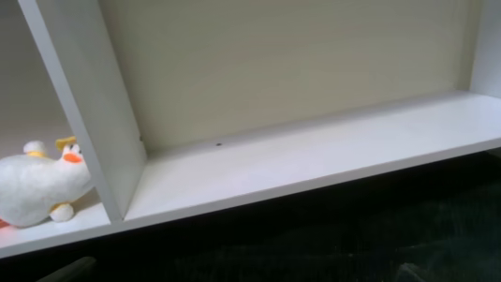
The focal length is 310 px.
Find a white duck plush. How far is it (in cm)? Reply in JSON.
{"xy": [34, 183], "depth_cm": 30.9}
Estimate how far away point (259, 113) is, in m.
0.478
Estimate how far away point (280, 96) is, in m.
0.471
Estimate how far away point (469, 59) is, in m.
0.486
